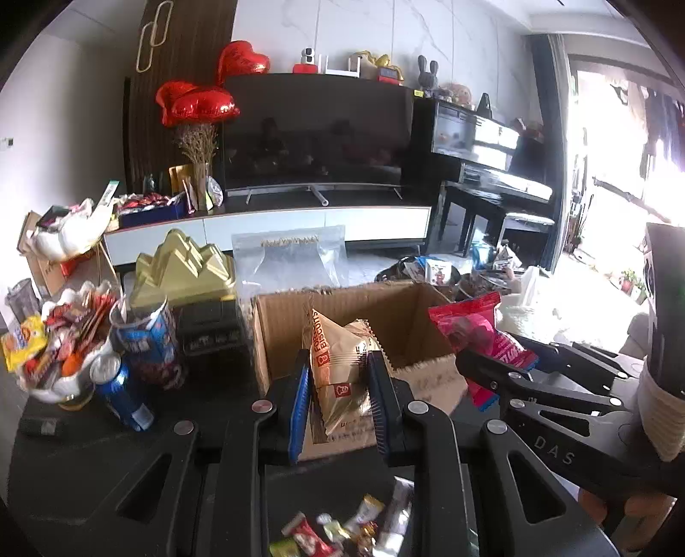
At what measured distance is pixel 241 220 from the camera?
4.050 feet

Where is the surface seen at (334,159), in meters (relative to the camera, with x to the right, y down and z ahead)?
(-0.028, -0.814, 1.485)

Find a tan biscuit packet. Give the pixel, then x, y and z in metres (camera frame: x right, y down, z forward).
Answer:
[338,364], at (0.000, 0.033, 0.114)

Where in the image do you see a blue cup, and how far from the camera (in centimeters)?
(150, 339), 27.6 centimeters

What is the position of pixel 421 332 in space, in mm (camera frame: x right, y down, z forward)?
(122, 61, 376)

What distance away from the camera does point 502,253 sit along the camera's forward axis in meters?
0.570

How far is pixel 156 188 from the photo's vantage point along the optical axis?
124.5 cm

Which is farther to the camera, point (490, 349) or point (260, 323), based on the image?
point (260, 323)

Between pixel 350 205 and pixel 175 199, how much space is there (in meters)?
0.943

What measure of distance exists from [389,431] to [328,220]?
137.3 cm

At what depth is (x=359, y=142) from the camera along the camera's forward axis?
4.780 feet

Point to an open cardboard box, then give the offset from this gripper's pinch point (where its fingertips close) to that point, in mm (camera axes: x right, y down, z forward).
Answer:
(406, 309), offset (98, -9, 240)

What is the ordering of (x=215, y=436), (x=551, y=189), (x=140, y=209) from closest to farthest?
(x=215, y=436) → (x=140, y=209) → (x=551, y=189)

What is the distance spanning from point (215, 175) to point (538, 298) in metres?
1.581

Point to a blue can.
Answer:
[122,390]

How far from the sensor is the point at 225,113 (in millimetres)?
982

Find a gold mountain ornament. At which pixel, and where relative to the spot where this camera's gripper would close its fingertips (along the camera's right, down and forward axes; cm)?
(184,270), offset (-25.6, -6.9, 25.0)

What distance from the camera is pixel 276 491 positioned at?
0.771 feet

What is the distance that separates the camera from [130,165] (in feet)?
3.743

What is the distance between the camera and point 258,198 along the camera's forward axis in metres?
1.419

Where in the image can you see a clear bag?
[291,262]

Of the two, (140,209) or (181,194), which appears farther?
(181,194)

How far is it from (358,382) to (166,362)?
326 millimetres
